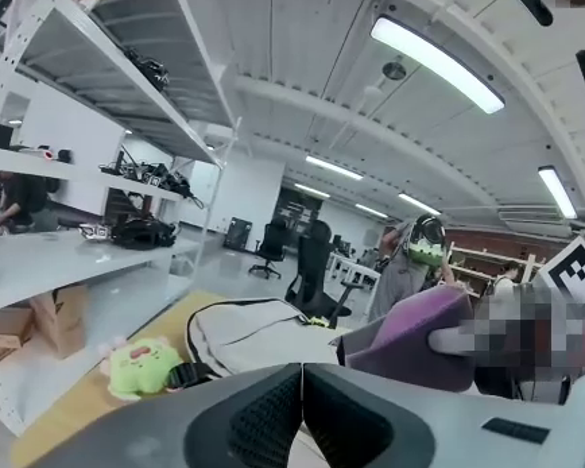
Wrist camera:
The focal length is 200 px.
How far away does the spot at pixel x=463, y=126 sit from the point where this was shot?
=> around 1965 millimetres
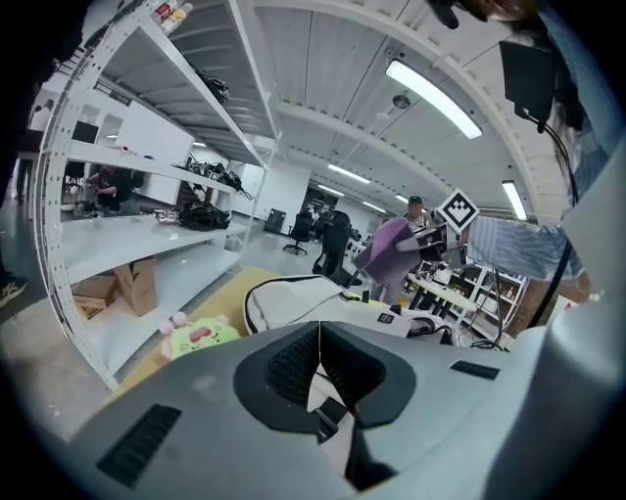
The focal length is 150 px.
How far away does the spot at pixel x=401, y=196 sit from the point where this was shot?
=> around 4036 millimetres
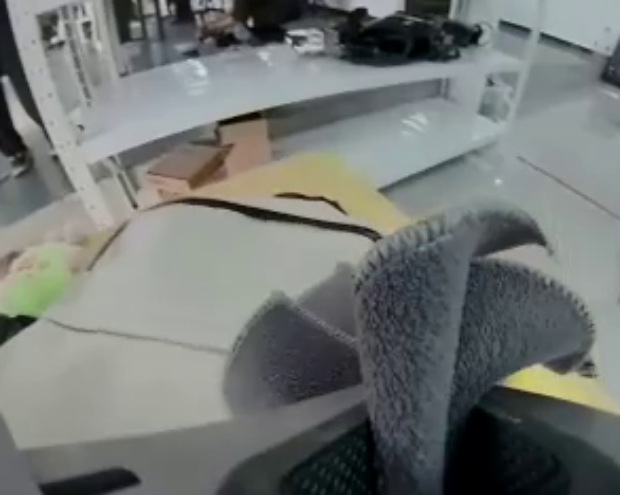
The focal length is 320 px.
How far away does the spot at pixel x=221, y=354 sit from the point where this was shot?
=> around 178 millimetres
